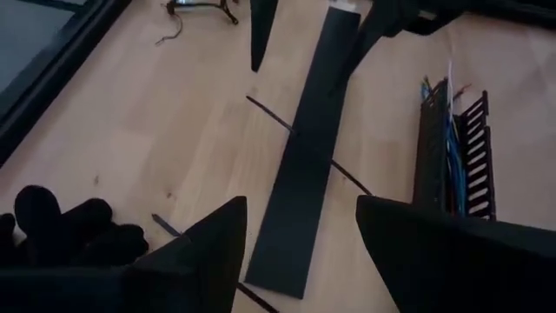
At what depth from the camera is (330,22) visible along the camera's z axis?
16.03 inches

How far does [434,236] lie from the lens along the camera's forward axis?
0.066 m

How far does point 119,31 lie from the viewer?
360 mm

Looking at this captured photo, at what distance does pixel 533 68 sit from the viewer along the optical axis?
15.94 inches

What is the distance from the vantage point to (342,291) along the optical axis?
237mm

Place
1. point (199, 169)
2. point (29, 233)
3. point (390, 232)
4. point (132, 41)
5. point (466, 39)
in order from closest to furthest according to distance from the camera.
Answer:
point (390, 232), point (29, 233), point (199, 169), point (132, 41), point (466, 39)

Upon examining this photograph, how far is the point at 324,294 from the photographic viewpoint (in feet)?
0.770

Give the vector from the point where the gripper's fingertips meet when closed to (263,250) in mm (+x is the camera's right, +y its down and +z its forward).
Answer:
(-24, 61, 135)

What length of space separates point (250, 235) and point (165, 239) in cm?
7.4

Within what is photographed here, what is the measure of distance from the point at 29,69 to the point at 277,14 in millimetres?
307

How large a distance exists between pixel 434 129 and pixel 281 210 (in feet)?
0.596

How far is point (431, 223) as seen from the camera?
0.068m

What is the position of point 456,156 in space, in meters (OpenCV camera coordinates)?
(0.191, -0.003, 0.303)

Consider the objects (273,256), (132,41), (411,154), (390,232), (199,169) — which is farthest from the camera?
(132,41)

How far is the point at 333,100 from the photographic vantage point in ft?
1.095

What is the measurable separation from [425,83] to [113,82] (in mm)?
384

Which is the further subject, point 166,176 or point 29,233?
point 166,176

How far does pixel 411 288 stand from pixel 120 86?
347mm

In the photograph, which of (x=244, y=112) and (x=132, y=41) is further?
(x=132, y=41)

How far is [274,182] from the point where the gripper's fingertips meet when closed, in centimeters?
17.0

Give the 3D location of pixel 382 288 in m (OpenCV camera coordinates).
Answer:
(0.089, 0.112, 0.241)

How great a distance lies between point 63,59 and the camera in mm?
310

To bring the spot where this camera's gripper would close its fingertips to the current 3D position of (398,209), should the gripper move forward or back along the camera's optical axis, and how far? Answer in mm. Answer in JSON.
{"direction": "back", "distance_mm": 25}

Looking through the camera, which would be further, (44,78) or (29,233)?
(44,78)

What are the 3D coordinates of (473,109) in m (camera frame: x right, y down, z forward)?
(0.231, -0.059, 0.333)

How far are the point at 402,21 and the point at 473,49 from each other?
0.283 meters

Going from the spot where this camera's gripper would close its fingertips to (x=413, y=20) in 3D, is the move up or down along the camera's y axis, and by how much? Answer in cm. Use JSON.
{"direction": "up", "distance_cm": 13.2}
